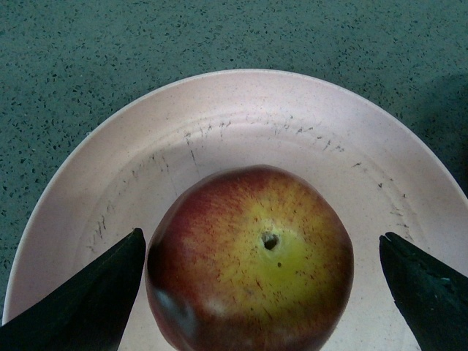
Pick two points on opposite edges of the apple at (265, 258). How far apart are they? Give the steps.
Actual size: about 6.8 cm
Edges: (148, 258), (353, 258)
Size in pixels = 353 - 148 = 205 px
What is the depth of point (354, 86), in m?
0.203
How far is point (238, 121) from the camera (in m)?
0.176
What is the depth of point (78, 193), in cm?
14.2
